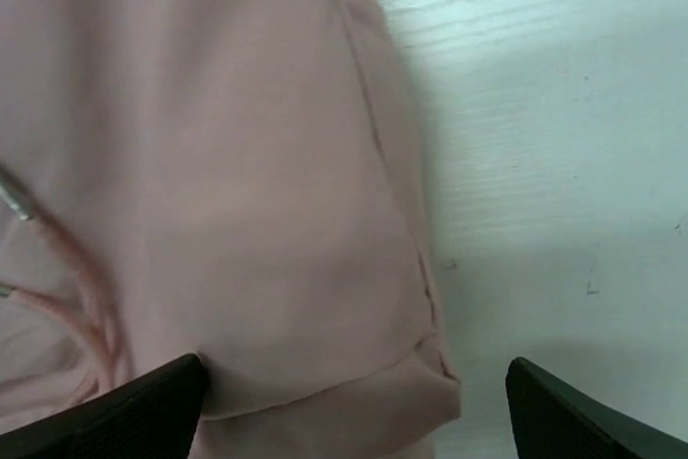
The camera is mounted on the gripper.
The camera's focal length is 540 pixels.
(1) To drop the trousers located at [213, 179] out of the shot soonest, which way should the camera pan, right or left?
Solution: right
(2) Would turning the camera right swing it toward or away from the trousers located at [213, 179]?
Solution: away from
